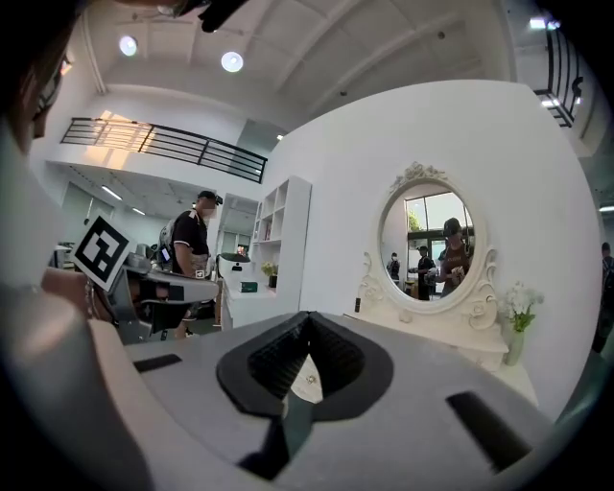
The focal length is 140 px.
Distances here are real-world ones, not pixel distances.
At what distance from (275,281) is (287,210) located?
2.331 ft

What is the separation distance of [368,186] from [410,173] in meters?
0.314

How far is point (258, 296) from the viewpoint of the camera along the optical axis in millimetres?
1083

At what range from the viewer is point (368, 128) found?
36.76 inches

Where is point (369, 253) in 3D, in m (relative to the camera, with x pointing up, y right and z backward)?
(-0.073, 0.335, -0.748)

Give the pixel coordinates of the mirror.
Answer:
(437, 239)

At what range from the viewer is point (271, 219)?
1.675 m

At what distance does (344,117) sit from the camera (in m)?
1.215

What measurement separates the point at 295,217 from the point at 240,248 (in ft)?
12.522

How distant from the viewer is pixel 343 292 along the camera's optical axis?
915 millimetres

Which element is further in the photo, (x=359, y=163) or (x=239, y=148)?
(x=239, y=148)

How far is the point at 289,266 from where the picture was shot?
1244 millimetres

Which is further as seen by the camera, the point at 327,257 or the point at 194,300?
the point at 327,257

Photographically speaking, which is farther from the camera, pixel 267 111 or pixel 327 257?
pixel 267 111

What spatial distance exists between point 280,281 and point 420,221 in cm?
107.1

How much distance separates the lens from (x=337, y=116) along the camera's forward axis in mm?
1326

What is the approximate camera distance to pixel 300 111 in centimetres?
413.1

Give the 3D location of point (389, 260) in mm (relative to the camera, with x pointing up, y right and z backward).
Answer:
(-104, 419, -688)
